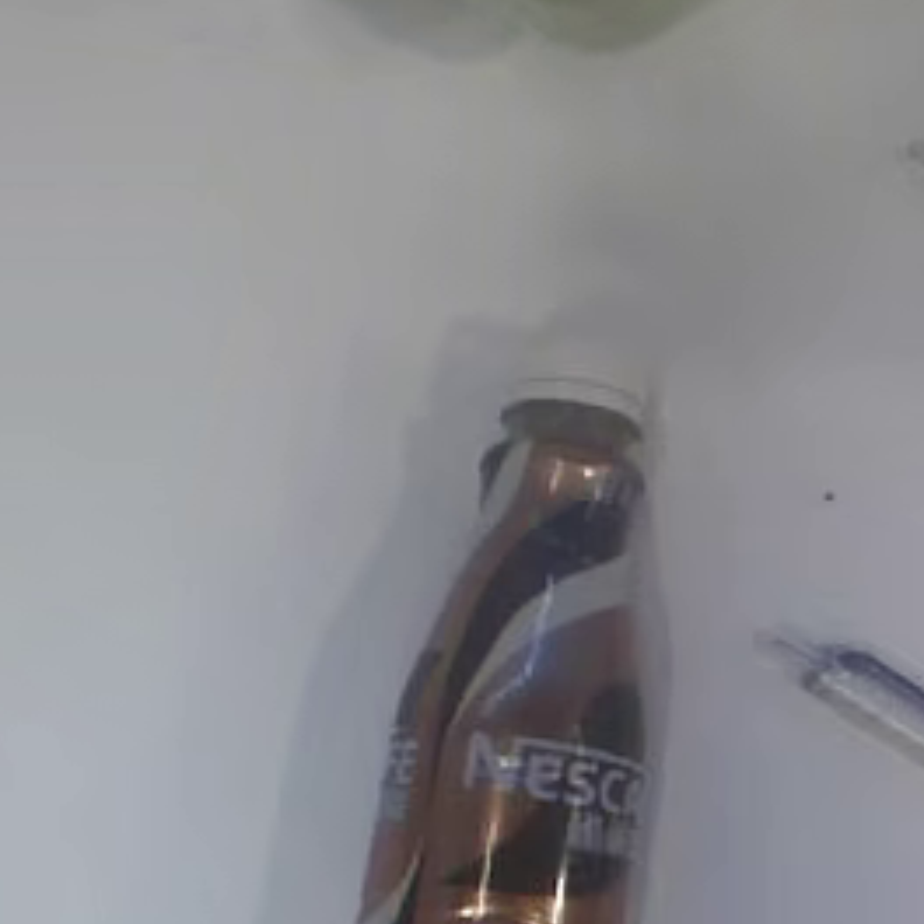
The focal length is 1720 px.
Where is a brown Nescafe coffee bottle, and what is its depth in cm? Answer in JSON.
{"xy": [509, 841], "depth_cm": 35.4}
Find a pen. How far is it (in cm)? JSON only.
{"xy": [852, 677], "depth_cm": 41.3}
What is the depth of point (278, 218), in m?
0.424
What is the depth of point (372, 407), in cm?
42.0
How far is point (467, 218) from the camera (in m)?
0.426
